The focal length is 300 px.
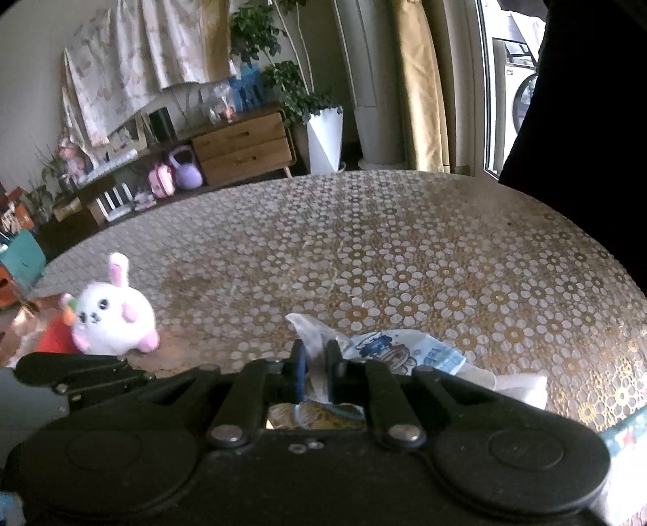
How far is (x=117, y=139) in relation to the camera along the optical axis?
153.4cm

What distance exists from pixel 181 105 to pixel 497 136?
1.853 m

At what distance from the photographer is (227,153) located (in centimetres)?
149.4

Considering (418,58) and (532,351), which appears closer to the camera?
(532,351)

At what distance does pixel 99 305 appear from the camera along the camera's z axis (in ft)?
0.833

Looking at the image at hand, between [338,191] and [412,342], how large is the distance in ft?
1.081

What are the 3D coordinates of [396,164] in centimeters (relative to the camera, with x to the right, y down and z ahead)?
(43.9, -62.3, 156.8)

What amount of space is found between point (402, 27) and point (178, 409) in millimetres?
1514

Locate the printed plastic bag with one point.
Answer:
(398, 352)

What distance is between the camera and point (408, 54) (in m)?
1.045

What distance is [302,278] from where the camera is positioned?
345 millimetres

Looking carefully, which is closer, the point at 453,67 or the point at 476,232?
the point at 476,232

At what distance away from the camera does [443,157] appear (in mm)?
1353

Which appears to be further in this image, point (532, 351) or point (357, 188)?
point (357, 188)

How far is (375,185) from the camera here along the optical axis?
0.484 meters

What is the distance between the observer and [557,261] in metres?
0.276

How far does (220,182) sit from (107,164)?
87.4 centimetres

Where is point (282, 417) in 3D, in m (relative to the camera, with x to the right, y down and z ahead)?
(-0.029, 0.113, 0.221)
